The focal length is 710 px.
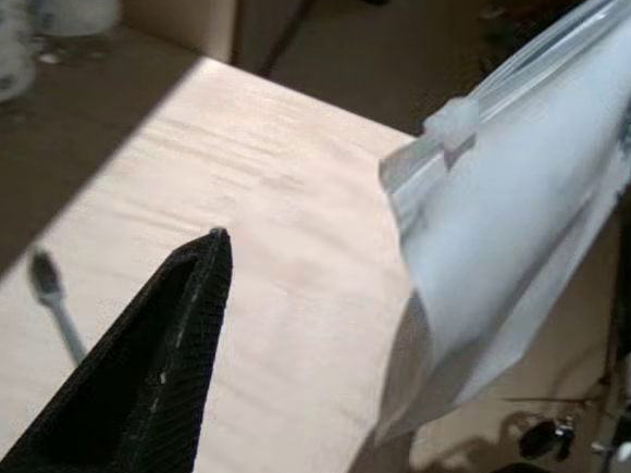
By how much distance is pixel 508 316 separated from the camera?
0.192 meters

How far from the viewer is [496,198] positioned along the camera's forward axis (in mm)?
158

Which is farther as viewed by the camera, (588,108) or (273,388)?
(273,388)

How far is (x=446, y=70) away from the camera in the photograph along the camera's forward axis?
188.6 centimetres

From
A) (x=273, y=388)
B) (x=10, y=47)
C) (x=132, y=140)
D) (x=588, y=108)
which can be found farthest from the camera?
(x=132, y=140)

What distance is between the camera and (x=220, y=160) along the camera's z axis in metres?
0.425

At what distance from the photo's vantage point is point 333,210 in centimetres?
41.4

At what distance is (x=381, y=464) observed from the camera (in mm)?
313

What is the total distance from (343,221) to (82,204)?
140mm

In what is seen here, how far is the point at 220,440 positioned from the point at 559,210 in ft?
0.617

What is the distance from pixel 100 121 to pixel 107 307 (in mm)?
135

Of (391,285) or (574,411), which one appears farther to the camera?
(574,411)

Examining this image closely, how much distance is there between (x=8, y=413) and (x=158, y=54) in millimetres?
267

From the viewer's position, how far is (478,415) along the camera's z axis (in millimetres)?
1182

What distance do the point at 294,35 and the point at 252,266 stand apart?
1.540 metres

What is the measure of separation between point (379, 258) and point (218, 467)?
150 mm

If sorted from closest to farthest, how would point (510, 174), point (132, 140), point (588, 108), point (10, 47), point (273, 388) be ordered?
1. point (510, 174)
2. point (588, 108)
3. point (273, 388)
4. point (10, 47)
5. point (132, 140)

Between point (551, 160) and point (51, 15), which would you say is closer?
point (551, 160)

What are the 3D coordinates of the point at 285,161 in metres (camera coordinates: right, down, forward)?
(-0.017, -0.045, 0.436)

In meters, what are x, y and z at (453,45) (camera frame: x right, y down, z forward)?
(0.384, -0.526, 1.968)

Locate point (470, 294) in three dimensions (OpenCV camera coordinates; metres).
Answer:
(0.035, 0.013, 0.157)

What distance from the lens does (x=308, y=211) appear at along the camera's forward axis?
1.347ft

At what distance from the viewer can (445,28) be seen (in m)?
2.017
